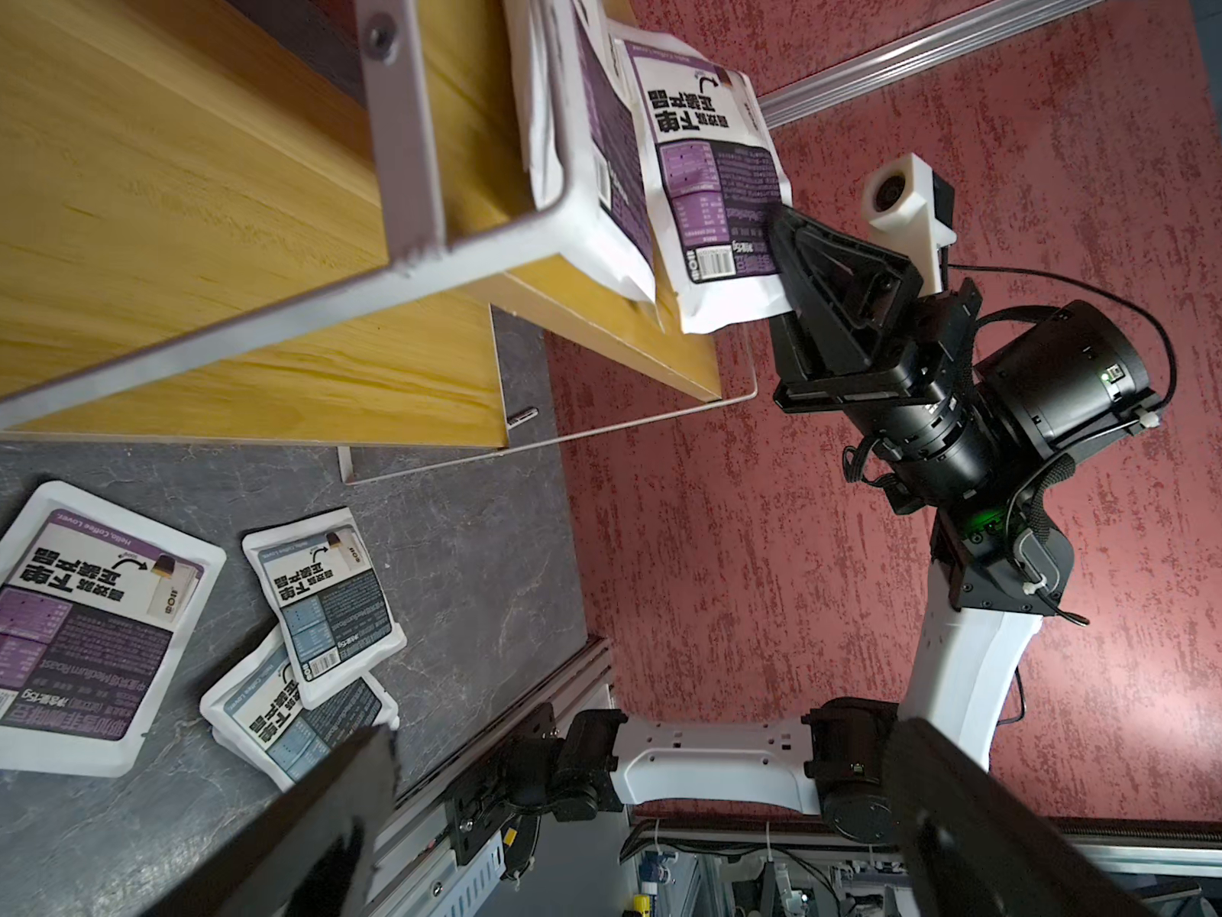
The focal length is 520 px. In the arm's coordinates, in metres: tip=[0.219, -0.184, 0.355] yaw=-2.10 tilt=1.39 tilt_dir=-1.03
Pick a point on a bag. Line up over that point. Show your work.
Bag: pixel (43, 673)
Where the gripper would land: (48, 769)
Offset right in the image ≈ 0.047 m
Offset up in the image ≈ 0.044 m
Image right, in the arm's axes = (cos(yaw), sin(yaw)) = (cos(-2.10), sin(-2.10)) = (-0.505, -0.863)
Image up, in the arm's axes = (-sin(yaw), cos(yaw)) = (0.863, -0.505)
Move = offset right × image right + offset up × image up = 0.047 × (-0.505, -0.863) + 0.044 × (0.863, -0.505) = (0.014, -0.063) m
Goal = tip + move = (0.219, -0.184) + (0.014, -0.063) = (0.233, -0.247) m
Distance to move = √(0.014² + (-0.063)²) = 0.065 m
Already lined up (within 0.02 m)? 0.065 ≥ 0.02, so no
